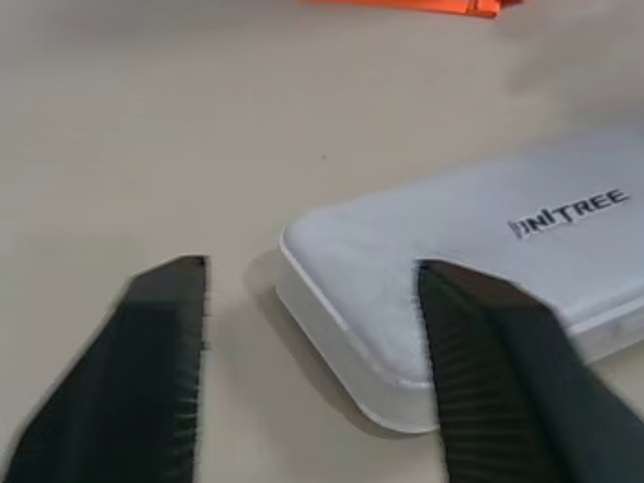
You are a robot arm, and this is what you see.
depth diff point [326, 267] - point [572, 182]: -1.4 in
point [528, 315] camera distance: 3.2 in
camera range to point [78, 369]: 2.8 in
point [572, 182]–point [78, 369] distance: 8.2 in
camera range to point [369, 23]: 16.5 in
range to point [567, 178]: 9.9 in
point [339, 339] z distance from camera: 8.0 in
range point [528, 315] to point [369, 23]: 14.4 in
